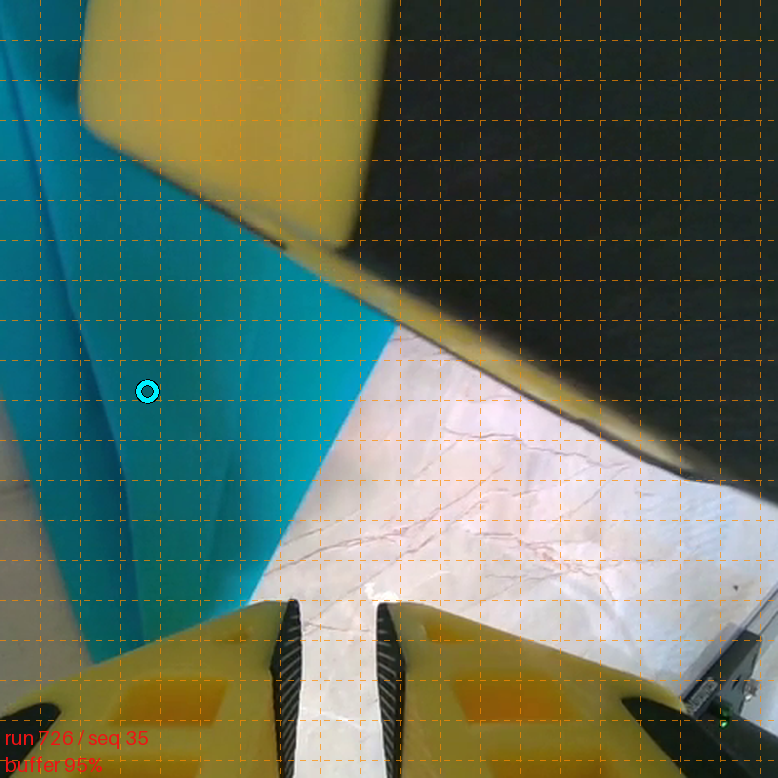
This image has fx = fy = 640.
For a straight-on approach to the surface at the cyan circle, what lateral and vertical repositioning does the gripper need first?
Left 2.5cm; up 3.6cm
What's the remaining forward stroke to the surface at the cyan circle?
0.6cm
